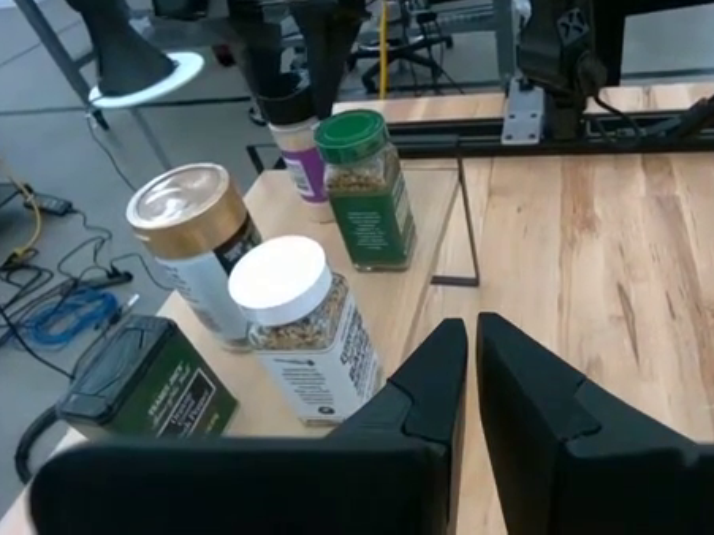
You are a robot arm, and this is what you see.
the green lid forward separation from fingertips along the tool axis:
21.5 centimetres.
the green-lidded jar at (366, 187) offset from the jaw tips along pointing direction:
21.7 centimetres.
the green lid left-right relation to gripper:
Left.
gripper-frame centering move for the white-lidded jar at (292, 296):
Left: 6.7 centimetres and down: 3.5 centimetres.
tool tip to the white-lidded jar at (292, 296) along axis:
10.1 centimetres.
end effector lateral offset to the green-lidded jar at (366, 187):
Left: 4.7 centimetres.
